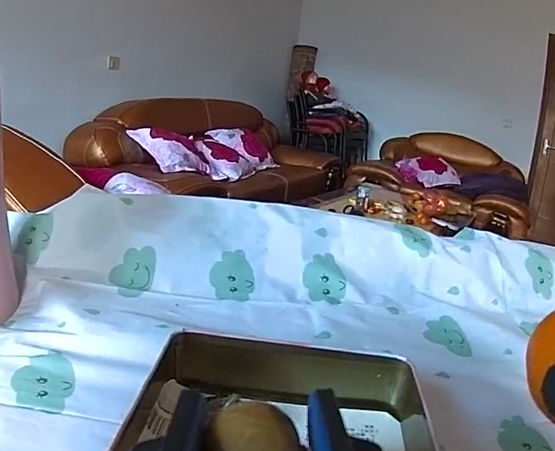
Input: What's the distance from my viewpoint to the spot at 107,427? No need to be exact.
Output: 0.23 meters.
Input: Depth to the spot at 508,41, please. No need to be exact.
Output: 3.83 meters.
Input: Find out if the spot at 323,254 is farther than 0.8 meters from the camera
Output: No.
Input: What distance is there between the spot at 51,400 and the spot at 478,341? No need to be exact.
Output: 0.36 meters.
Input: Say the depth of the spot at 478,341. No need to be exact.
Output: 0.39 meters.
Input: What is the depth value of the spot at 359,42? No need to be exact.
Output: 4.52 meters.
Input: what is distance between the spot at 270,206 and the spot at 323,254
No need to be exact.
Output: 0.08 meters.
Input: How far is the spot at 508,41 located from the spot at 359,42? No need to be exact.
Output: 1.54 meters.
